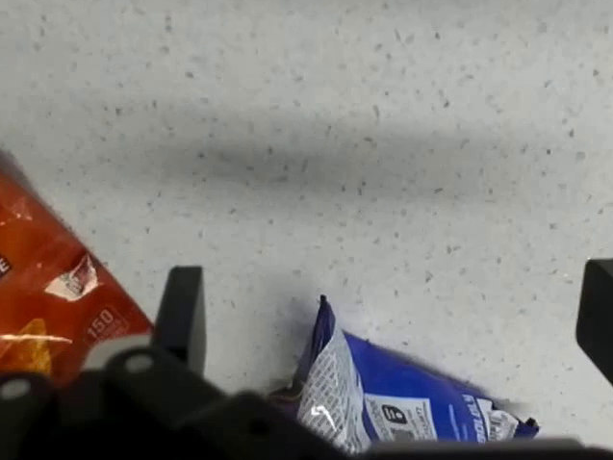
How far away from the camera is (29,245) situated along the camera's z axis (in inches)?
10.11

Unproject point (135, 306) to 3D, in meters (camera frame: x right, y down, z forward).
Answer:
(-0.074, 0.033, 0.298)

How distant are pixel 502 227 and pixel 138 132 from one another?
14.1cm

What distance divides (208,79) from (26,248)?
0.309 feet

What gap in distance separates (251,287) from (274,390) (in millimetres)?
65

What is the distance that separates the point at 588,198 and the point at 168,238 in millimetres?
159

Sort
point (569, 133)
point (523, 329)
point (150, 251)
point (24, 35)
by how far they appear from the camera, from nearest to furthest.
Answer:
point (24, 35), point (569, 133), point (150, 251), point (523, 329)

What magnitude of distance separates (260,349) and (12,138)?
13.9 centimetres

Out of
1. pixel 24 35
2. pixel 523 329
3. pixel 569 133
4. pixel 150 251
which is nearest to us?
pixel 24 35

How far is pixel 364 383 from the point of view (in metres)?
0.294

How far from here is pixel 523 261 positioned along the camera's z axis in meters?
0.283

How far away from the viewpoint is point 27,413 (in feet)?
0.321

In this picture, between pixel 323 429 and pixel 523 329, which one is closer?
pixel 323 429

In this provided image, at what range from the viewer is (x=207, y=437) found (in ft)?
0.290

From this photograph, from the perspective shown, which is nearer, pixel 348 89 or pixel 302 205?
pixel 348 89

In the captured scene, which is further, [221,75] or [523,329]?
[523,329]

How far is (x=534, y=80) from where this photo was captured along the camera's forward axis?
23.6cm

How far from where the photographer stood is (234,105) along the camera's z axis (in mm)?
242

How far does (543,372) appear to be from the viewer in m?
0.321

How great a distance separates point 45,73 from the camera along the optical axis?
0.771 ft

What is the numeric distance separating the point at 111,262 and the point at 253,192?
0.070 metres

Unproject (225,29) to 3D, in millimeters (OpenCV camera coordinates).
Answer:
(-26, -65, 226)

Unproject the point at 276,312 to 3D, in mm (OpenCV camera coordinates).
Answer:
(-13, 35, 301)
